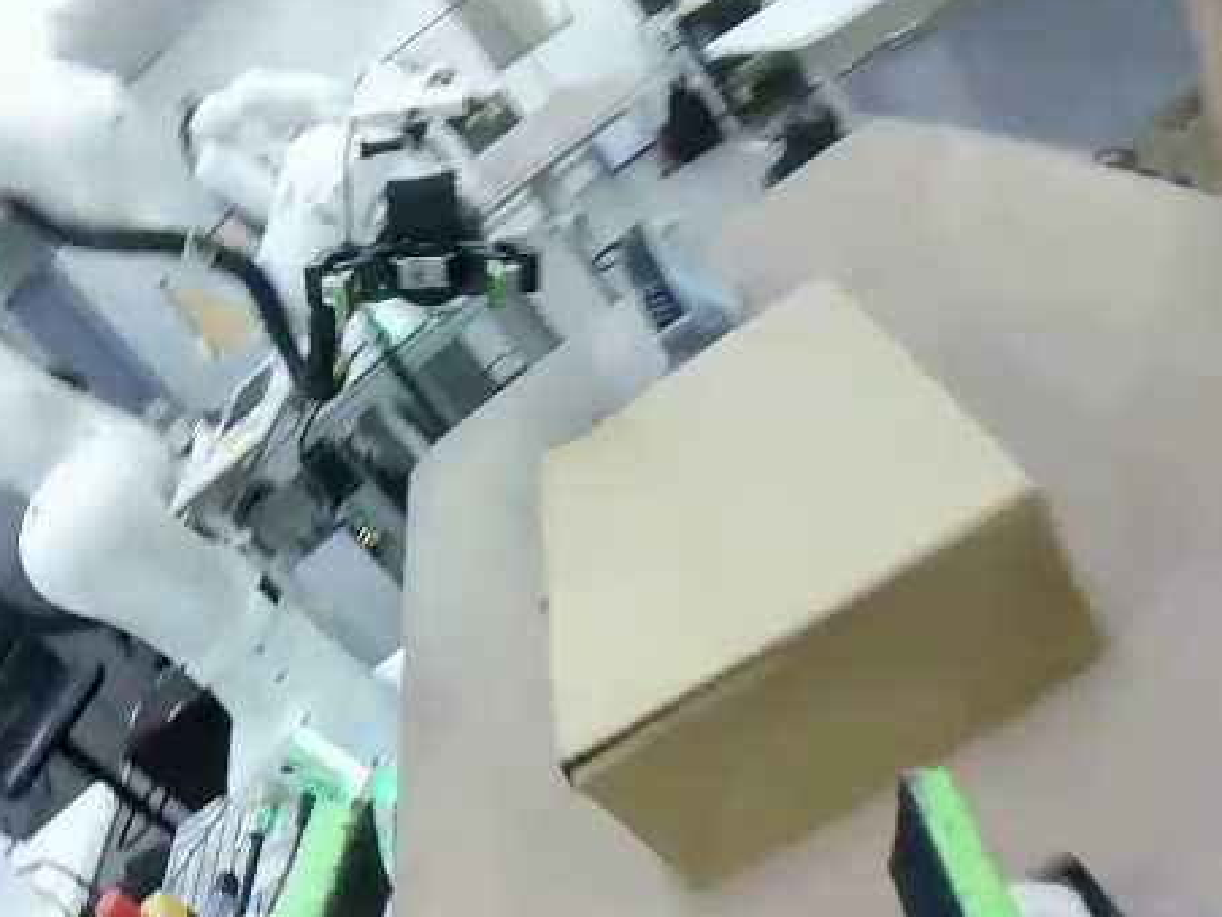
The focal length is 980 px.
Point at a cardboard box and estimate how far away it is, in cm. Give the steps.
Position in the image: (812, 585)
Edge pixels: (555, 725), (995, 444)
Apparent span = √((995 - 555)² + (725 - 444)²) = 522 px
Actual span ≈ 18.1 cm
Distance from the camera = focal length · actual span / apparent span = 980 · 18.1 / 522 = 34.0 cm
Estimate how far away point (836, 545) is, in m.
0.33
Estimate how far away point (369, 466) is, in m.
2.35
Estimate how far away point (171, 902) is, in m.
0.85
